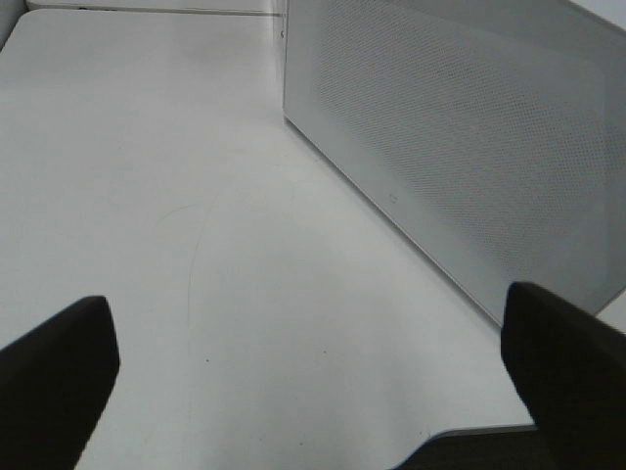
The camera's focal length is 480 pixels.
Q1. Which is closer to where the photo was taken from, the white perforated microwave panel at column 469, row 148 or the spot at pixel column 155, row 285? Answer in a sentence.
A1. The white perforated microwave panel at column 469, row 148 is closest.

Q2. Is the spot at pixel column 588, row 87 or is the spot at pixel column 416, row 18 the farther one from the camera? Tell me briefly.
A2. Looks like the spot at pixel column 416, row 18.

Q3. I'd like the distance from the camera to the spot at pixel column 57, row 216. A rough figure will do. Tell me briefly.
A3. Close to 439 mm.

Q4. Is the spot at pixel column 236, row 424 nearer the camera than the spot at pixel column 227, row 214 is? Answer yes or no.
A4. yes

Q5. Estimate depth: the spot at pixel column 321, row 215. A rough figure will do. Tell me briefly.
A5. Looks like 461 mm.

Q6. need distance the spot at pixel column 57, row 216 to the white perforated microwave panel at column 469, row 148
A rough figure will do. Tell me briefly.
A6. Roughly 357 mm in a straight line.

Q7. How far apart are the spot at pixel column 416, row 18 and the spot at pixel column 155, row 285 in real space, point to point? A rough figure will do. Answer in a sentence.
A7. I get 286 mm.

